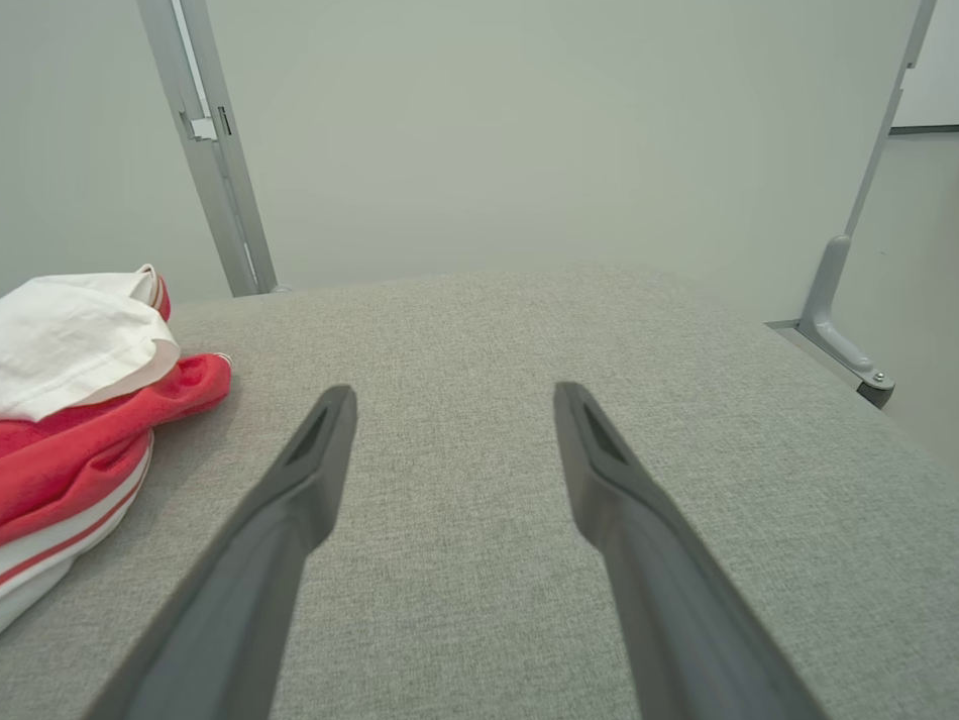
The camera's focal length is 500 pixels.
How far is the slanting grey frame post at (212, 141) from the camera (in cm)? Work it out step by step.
Actual span ~ 7.7 cm
Endpoints: (184, 150), (238, 134)
Span in the image = sqrt((238 - 184)**2 + (150 - 134)**2) = 56 px
Depth = focal length * actual span / span in the image = 500 * 7.7 / 56 = 68.8 cm
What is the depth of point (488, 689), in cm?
17.5
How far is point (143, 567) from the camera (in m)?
0.216
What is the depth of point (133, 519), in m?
0.236
